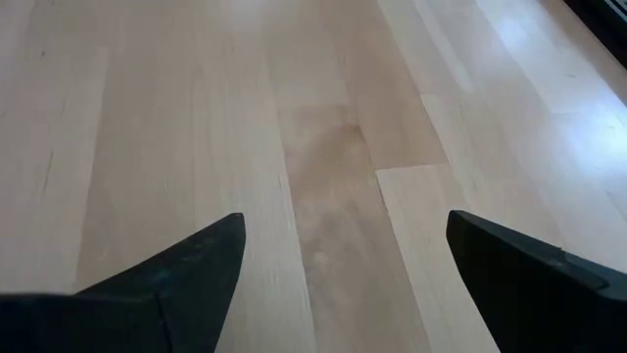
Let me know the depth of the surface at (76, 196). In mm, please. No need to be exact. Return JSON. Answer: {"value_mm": 144}
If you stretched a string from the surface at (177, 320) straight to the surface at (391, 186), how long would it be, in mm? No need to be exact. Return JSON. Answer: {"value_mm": 129}
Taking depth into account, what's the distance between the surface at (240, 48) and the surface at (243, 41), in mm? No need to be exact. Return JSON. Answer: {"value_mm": 7}
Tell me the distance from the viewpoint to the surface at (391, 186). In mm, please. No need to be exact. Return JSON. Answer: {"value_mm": 172}
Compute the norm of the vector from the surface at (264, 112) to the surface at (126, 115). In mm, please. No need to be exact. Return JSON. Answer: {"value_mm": 73}
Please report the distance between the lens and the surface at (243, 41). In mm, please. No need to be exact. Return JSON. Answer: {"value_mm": 210}
